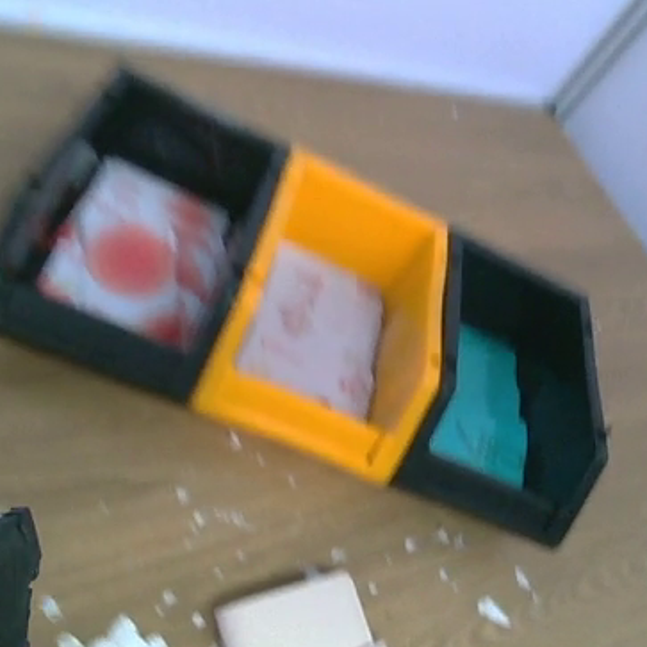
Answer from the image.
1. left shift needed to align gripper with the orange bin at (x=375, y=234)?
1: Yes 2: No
2
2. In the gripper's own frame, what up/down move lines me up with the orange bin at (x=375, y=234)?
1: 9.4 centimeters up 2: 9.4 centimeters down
2
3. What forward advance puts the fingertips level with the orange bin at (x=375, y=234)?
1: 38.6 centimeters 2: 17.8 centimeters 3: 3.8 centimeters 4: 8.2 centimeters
1
